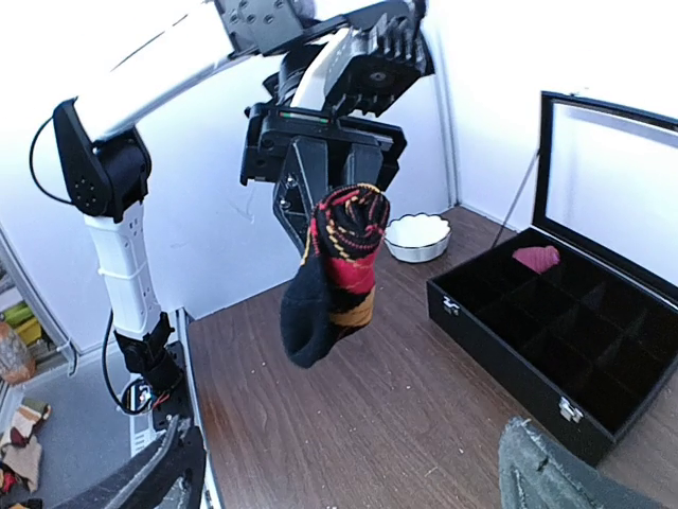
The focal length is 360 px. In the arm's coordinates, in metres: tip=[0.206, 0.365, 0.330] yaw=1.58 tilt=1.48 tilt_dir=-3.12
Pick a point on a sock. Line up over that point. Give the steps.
Sock: pixel (328, 301)
Going straight down, the gripper lands: below the image
Error right in the image ≈ -0.006 m
Error up in the image ≈ 0.062 m
Image right, in the arm's axes = (cos(yaw), sin(yaw)) = (cos(1.58), sin(1.58)) = (-0.009, 1.000)
Image up, in the arm's axes = (-sin(yaw), cos(yaw)) = (-1.000, -0.009)
Move = error right · image right + error up · image up = -0.006 · (-0.009, 1.000) + 0.062 · (-1.000, -0.009) = (-0.062, -0.007) m
New position = tip + move = (0.206, 0.365) + (-0.062, -0.007) = (0.144, 0.358) m
Length of the move = √((-0.062)² + (-0.007)²) = 0.062 m
Lined up to begin with (within 0.02 m)? 0.062 ≥ 0.02, so no
